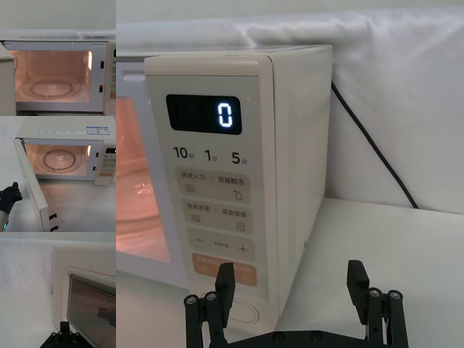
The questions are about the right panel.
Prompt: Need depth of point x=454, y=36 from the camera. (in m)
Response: 0.369 m

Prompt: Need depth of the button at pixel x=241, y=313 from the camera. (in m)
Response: 0.252 m

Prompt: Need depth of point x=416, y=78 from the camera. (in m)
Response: 0.401 m

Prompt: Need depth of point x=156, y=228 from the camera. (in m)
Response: 0.340 m

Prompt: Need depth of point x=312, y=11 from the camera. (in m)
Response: 0.447 m

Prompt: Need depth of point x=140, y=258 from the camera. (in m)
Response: 0.268 m

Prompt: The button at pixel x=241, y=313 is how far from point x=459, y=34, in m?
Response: 0.412 m

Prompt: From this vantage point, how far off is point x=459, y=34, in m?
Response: 0.367 m

